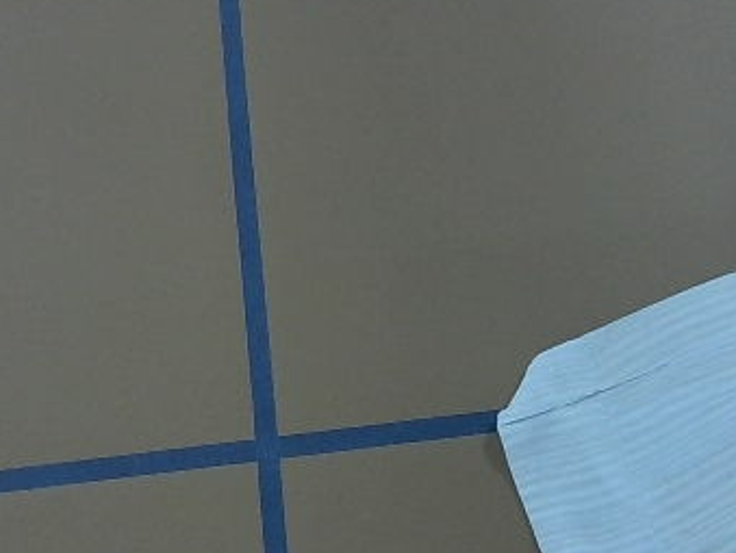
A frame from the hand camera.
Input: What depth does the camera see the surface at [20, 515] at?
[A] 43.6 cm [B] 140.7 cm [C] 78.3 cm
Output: A
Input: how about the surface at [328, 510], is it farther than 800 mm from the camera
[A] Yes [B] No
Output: B
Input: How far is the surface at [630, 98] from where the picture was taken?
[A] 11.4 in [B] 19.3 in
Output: B
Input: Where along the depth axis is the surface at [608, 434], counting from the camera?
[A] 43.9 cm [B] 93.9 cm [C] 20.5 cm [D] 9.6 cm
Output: A
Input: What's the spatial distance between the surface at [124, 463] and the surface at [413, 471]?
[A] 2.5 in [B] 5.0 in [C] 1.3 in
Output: B
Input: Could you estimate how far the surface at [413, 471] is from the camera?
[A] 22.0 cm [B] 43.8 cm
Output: B
